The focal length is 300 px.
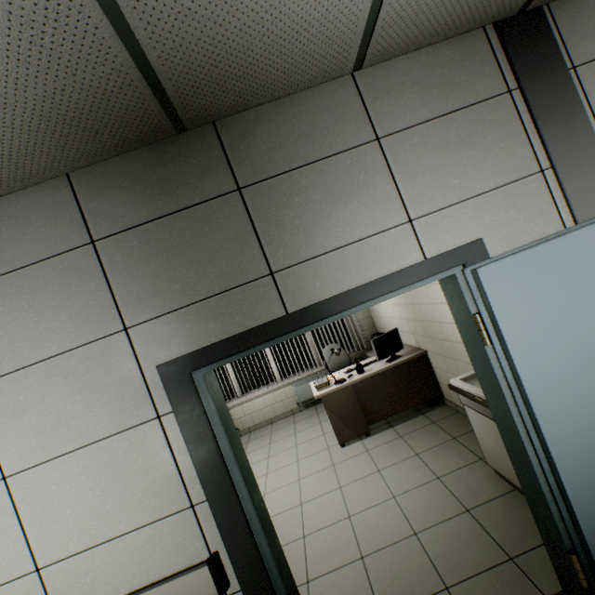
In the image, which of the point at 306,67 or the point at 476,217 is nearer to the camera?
the point at 306,67

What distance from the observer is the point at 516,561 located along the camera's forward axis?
2.07 m

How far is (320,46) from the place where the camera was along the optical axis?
1376 mm

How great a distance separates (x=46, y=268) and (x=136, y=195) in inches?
23.3

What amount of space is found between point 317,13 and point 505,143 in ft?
4.00

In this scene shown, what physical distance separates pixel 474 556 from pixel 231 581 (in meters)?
1.84

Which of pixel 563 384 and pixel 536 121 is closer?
pixel 563 384

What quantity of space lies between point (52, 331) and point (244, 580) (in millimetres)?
1608

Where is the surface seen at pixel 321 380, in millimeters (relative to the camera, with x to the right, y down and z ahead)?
(367, 1289, 4609)

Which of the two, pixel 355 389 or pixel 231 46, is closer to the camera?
pixel 231 46

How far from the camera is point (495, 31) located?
1695 millimetres

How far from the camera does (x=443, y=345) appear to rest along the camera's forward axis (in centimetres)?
385

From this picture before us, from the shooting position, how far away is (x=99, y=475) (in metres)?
1.52

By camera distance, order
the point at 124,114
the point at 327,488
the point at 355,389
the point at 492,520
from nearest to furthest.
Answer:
the point at 124,114 < the point at 492,520 < the point at 327,488 < the point at 355,389

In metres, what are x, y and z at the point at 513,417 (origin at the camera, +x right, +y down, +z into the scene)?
(1.18, 0.66, 1.62)

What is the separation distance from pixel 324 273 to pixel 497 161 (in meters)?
1.17

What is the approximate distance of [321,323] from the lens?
1.60 m

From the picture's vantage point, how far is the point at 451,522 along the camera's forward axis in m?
2.55

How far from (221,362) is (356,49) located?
172 centimetres

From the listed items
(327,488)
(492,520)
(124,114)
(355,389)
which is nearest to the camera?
(124,114)

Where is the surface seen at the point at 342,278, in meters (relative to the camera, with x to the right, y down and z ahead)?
(0.24, -0.10, 1.61)

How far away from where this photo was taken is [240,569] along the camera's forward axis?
1513 millimetres

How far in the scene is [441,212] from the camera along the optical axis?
1646 millimetres
